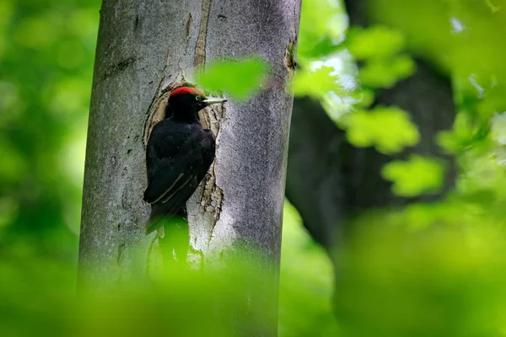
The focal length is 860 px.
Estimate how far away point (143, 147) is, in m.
2.20
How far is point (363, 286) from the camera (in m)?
1.34
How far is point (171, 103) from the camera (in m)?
2.23
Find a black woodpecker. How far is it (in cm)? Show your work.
Position in the image: (178, 156)
Opposite edges: (159, 233), (195, 88)
Size in the image = √((195 − 159)² + (233 − 88)²) = 149 px
Physical size ≈ 38.0 cm
Depth = focal length × physical size ÷ size in the image = 860 × 38.0 ÷ 149 = 219.3 cm
